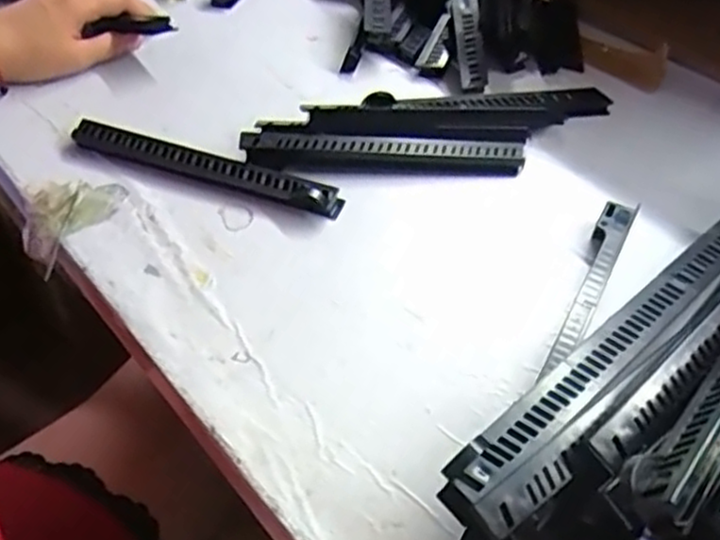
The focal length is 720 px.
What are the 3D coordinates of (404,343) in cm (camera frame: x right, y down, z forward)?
(2.5, 4.1, 40.3)

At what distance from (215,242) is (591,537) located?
0.889ft

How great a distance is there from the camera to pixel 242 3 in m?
0.671

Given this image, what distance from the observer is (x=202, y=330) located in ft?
1.313

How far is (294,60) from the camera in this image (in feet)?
1.983

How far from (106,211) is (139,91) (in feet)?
0.466

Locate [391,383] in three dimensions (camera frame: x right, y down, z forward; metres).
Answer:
(0.017, 0.061, 0.384)

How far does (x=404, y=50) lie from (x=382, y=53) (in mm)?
18

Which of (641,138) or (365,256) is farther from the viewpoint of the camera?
(641,138)

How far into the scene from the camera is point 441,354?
1.308 ft

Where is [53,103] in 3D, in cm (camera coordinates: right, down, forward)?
(-22.9, -12.4, 53.6)

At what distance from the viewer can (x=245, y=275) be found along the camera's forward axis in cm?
43.2

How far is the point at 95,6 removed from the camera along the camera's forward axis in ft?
1.859

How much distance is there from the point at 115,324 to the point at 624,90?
442 mm

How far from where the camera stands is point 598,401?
1.112 ft

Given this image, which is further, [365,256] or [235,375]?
[365,256]

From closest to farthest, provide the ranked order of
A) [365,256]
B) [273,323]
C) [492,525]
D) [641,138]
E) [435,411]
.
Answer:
[492,525] < [435,411] < [273,323] < [365,256] < [641,138]

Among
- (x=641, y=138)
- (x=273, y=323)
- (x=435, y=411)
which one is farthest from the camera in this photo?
(x=641, y=138)

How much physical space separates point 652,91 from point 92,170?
453mm

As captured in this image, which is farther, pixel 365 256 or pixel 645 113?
pixel 645 113

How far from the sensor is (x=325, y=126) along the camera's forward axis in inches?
19.76

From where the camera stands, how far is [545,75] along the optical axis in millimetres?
602

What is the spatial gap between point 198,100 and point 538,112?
0.262 meters
